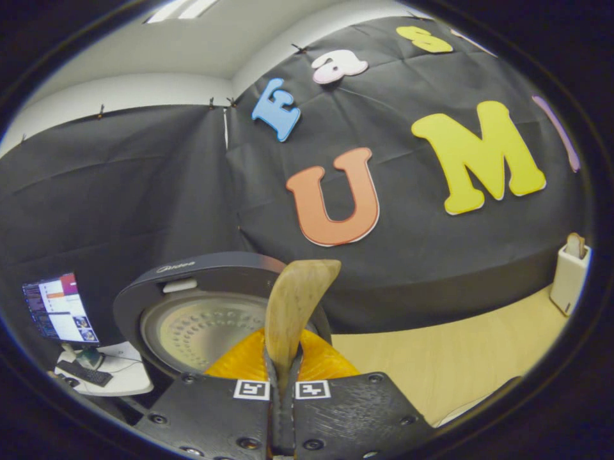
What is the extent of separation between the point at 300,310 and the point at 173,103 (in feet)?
4.010

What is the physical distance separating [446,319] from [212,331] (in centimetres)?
65.2

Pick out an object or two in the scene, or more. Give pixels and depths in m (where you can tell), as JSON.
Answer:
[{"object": "chopstick holder", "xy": [570, 278]}, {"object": "lid", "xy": [197, 319], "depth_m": 0.150}, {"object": "spoon handle", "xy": [296, 306], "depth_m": 0.092}]

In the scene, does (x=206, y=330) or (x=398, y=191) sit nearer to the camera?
(x=206, y=330)

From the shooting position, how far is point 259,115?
829 millimetres

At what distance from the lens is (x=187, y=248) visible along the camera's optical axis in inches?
31.60

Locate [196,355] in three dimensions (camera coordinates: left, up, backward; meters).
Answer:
(0.113, -0.150, -0.161)

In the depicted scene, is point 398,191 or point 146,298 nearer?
point 146,298

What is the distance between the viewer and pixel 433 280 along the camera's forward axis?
1.672 feet

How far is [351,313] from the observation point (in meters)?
0.675

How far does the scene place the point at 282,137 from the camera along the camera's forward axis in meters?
0.778

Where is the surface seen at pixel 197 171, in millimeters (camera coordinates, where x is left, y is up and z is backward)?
(494, 323, -851)

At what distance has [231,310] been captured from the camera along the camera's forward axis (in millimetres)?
152

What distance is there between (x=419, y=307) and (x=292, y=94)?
102.1 cm

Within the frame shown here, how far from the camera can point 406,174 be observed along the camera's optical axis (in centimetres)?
53.4

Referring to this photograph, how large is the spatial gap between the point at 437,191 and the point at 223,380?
0.610 metres

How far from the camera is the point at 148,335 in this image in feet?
0.456

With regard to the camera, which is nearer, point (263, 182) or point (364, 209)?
point (364, 209)
